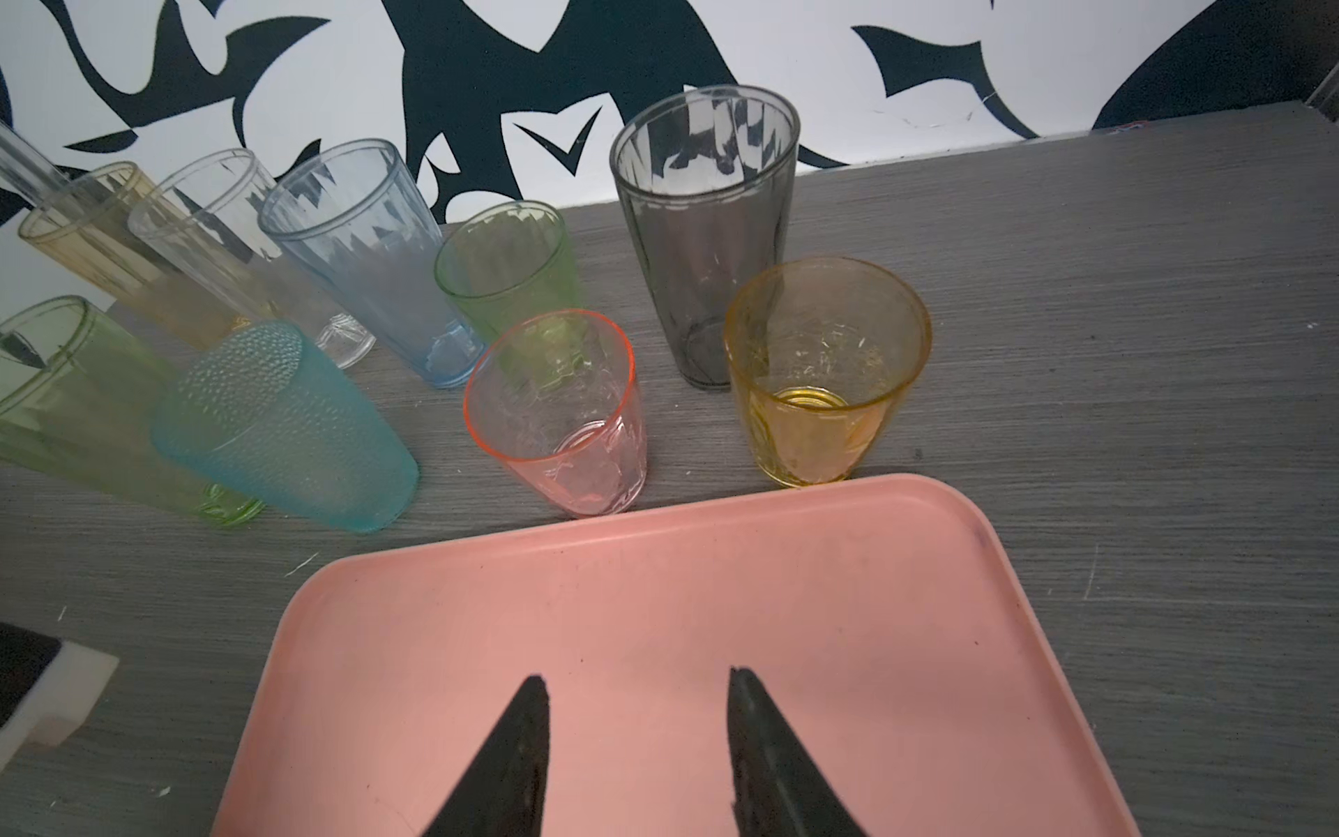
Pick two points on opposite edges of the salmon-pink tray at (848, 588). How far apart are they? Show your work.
Actual span ≈ 38.8 cm
Edges: (270, 655), (1053, 655)
Apparent span = 1053 - 270 = 783 px
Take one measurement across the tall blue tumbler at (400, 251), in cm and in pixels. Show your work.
Actual span ≈ 7.2 cm
Edges: (346, 308), (432, 218)
Apparent span = √((432 - 346)² + (308 - 218)²) = 124 px
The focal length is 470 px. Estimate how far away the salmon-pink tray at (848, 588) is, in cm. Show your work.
Distance from the camera = focal length · actual span / apparent span = 470 · 38.8 / 783 = 23.3 cm
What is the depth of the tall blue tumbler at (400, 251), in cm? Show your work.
Distance from the camera = focal length · actual span / apparent span = 470 · 7.2 / 124 = 27.3 cm
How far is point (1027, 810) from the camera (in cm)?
17.8
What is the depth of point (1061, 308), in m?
0.29
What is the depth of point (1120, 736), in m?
0.18
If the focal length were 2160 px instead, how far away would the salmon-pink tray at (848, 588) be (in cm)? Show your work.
Distance from the camera = focal length · actual span / apparent span = 2160 · 38.8 / 783 = 107.0 cm
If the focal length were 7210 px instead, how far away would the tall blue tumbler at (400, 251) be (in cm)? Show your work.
Distance from the camera = focal length · actual span / apparent span = 7210 · 7.2 / 124 = 418.6 cm
